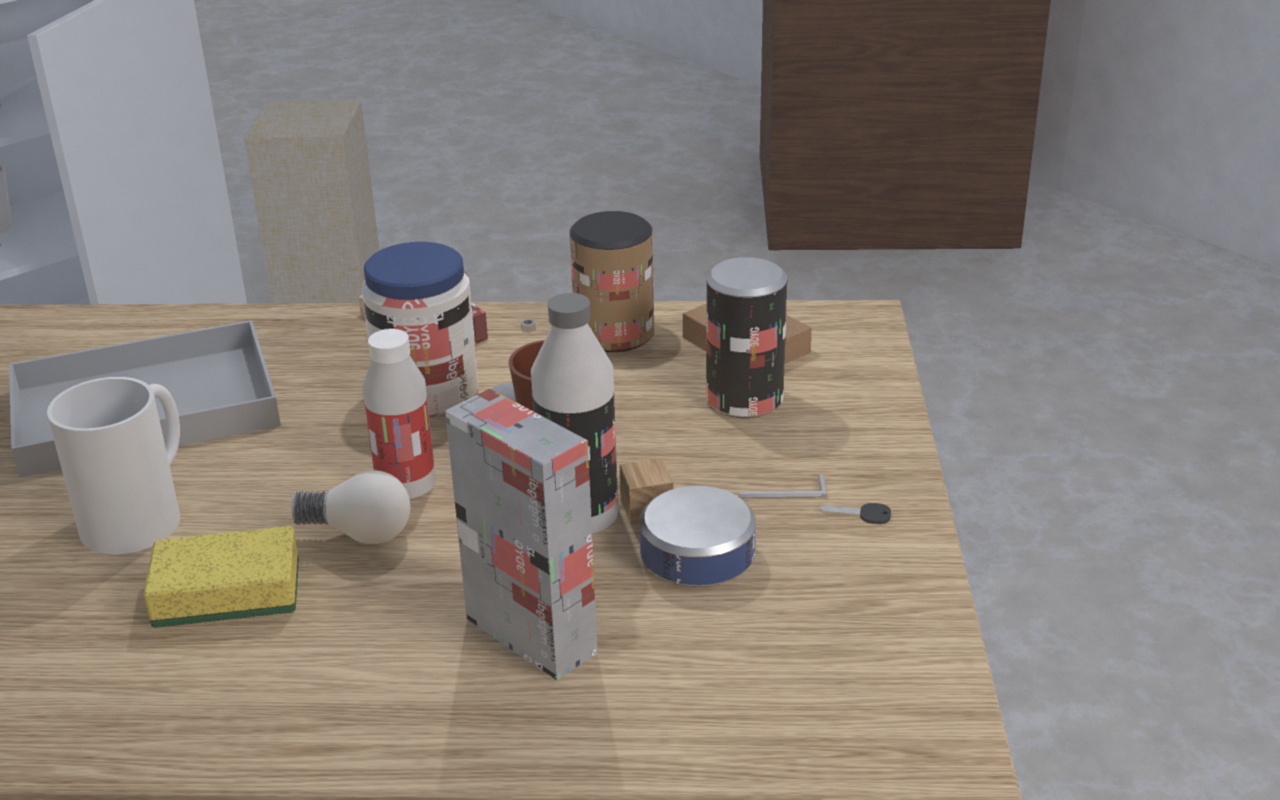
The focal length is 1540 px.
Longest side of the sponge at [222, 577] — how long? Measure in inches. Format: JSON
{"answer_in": 4.1}
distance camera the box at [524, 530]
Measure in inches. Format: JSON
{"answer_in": 38.4}
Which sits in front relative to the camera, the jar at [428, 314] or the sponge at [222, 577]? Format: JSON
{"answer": "sponge"}
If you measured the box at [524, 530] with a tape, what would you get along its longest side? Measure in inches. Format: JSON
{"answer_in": 7.3}
